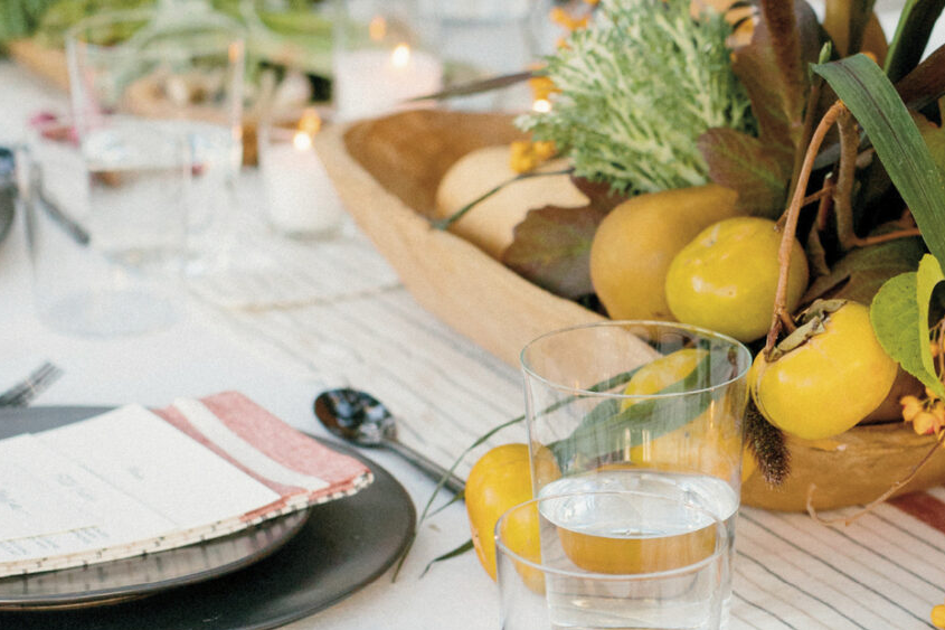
[INFO] the wooden dough bowl seen at (528, 311) depth from viewpoint (m): 1.45
